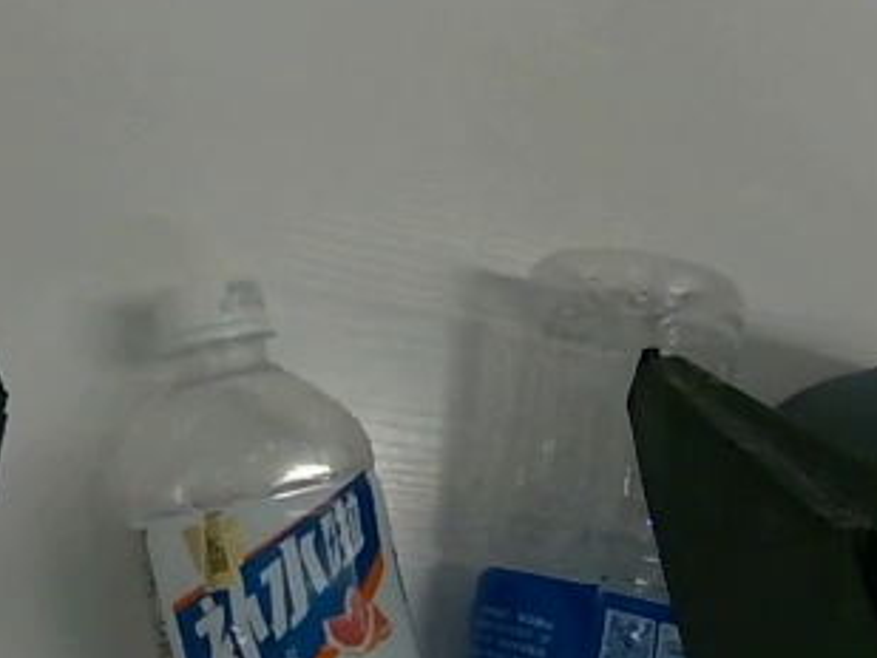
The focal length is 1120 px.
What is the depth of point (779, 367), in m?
0.384
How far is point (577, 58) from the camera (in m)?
0.393
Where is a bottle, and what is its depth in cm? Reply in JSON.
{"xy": [285, 633], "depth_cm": 25.9}
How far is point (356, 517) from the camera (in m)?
0.271
